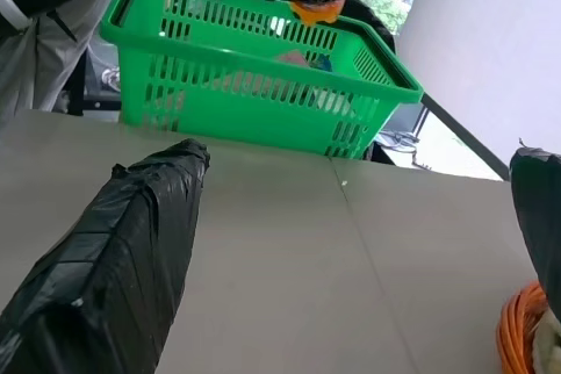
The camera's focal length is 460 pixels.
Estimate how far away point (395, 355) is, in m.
0.336
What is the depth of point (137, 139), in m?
0.455
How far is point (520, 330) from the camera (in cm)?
34.2
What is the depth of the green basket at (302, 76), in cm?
53.1
